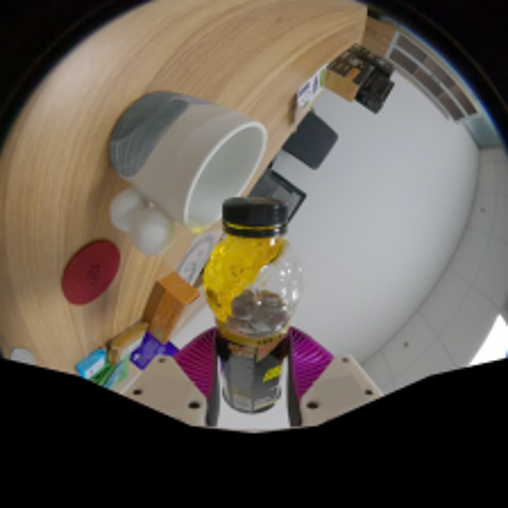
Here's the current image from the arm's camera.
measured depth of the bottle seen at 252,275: 9.4 cm
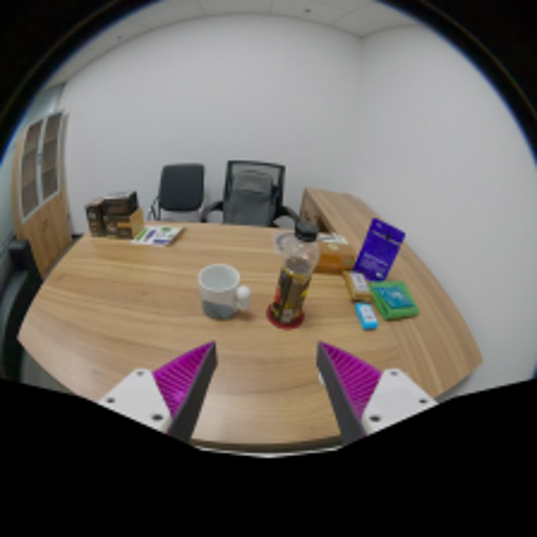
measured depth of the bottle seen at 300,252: 36.4 cm
